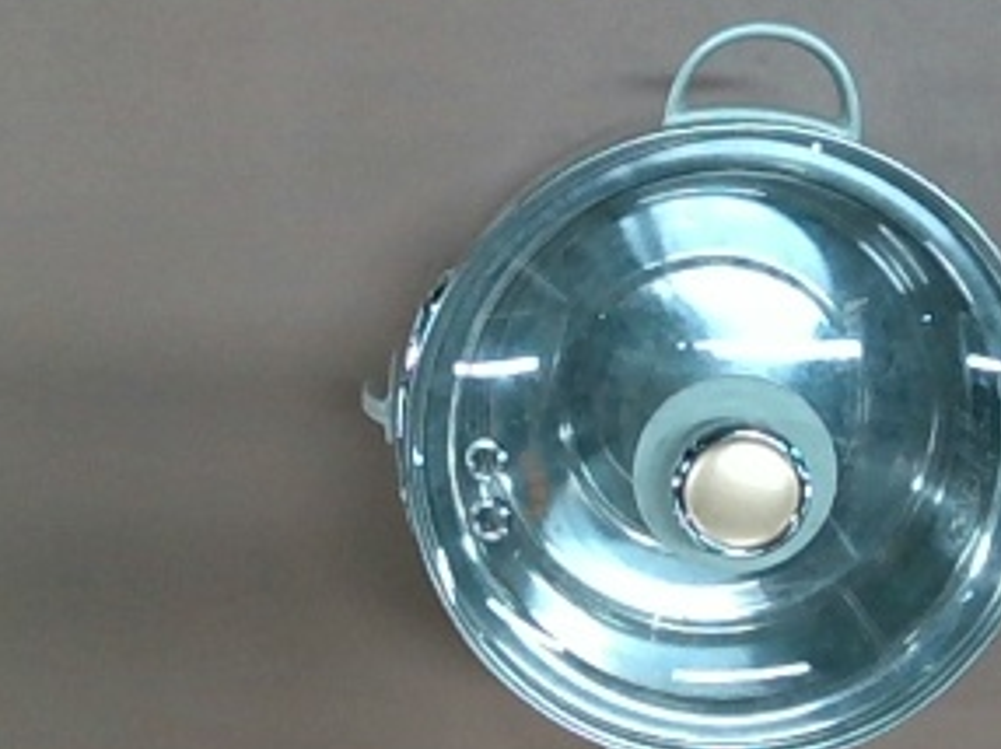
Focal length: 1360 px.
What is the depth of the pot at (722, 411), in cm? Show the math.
Actual size ≈ 24.0 cm
Opposite edges: (478, 657), (982, 234)
Apparent size = √((982 - 478)² + (657 - 234)²) = 658 px
Distance from the camera = focal length × actual size / apparent size = 1360 × 24.0 / 658 = 49.6 cm
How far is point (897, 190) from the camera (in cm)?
49.2
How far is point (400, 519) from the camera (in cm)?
63.2
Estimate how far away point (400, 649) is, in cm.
64.3
